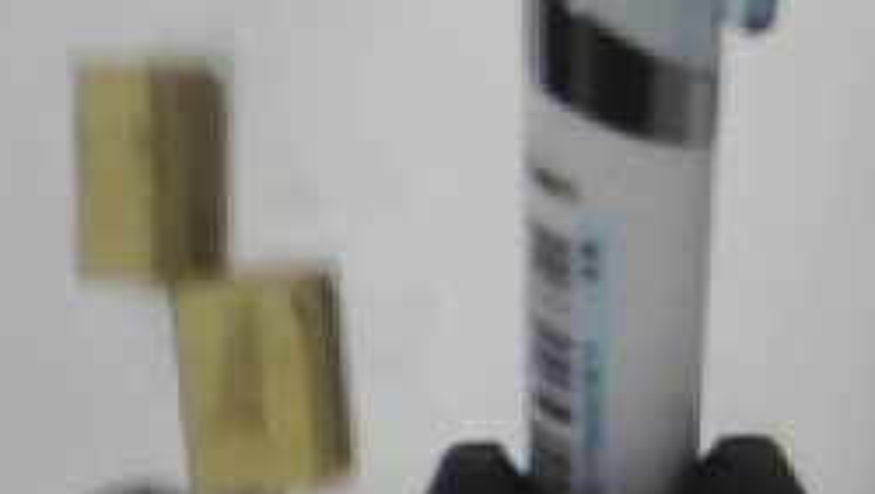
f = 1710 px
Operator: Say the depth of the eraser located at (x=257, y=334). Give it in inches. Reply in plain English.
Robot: The estimated depth of the eraser located at (x=257, y=334) from the camera is 10.0 inches.
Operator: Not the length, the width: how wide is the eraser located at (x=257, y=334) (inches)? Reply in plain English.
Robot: A grasp on the eraser located at (x=257, y=334) requires a jaw opening of about 0.9 inches.
